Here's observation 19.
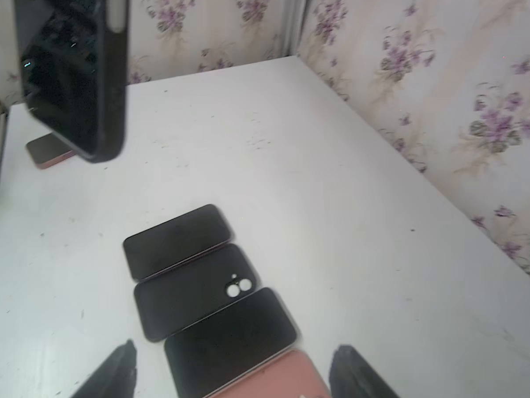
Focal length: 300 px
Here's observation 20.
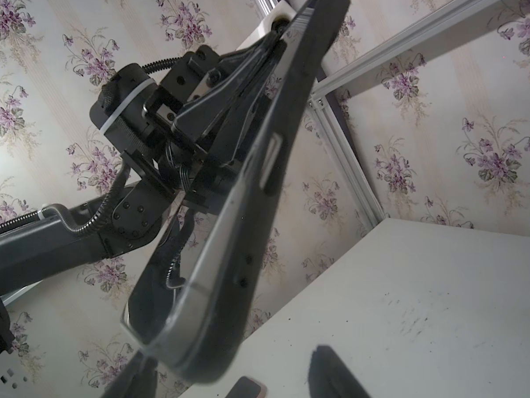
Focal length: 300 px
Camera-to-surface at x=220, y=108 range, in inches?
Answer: The camera is 7.1 in from the surface at x=220, y=108.
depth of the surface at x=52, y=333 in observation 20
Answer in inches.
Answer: Looks like 23.8 in.
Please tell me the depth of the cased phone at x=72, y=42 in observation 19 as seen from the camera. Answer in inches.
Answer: About 3.6 in from the camera.
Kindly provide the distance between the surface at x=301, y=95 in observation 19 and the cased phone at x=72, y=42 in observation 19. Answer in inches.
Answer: Best guess: 25.8 in.
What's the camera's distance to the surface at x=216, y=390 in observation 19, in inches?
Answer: About 12.4 in from the camera.
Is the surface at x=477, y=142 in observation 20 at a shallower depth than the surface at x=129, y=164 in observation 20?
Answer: nope
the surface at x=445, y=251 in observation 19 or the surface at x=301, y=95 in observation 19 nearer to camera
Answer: I'd say the surface at x=445, y=251 in observation 19.
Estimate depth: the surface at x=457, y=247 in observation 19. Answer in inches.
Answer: The surface at x=457, y=247 in observation 19 sits about 19.1 in away.
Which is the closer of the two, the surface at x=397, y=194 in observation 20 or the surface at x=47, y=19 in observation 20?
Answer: The surface at x=47, y=19 in observation 20 is in front.
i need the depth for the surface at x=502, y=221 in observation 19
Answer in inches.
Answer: 20.3 in from the camera.
